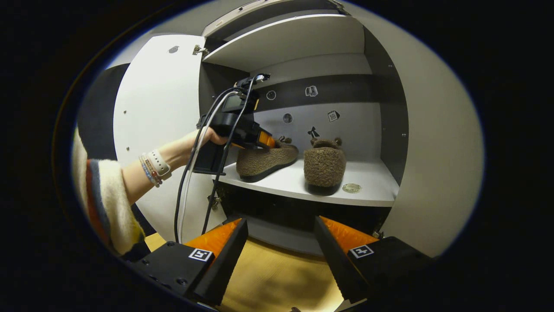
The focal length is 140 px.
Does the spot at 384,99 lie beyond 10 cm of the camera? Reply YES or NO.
YES.
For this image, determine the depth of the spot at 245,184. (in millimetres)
310 mm.
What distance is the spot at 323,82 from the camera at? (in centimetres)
39.0 cm.
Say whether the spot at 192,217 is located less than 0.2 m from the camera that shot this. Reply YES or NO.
NO.
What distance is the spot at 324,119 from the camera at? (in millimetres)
437 mm.
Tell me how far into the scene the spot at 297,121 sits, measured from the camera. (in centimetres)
48.6 cm.
